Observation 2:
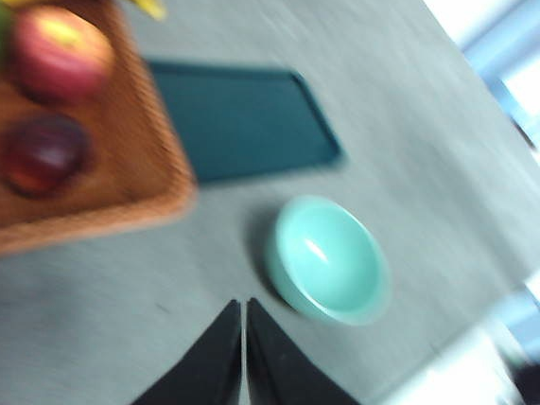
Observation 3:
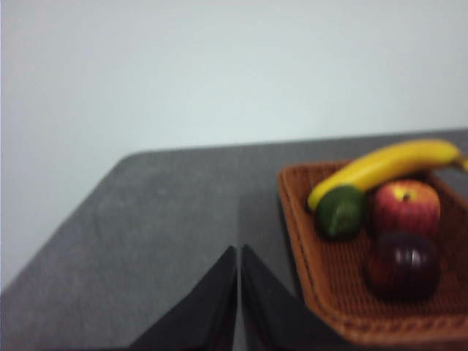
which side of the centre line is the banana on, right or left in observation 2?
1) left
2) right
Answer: 1
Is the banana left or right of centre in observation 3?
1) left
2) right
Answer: 2
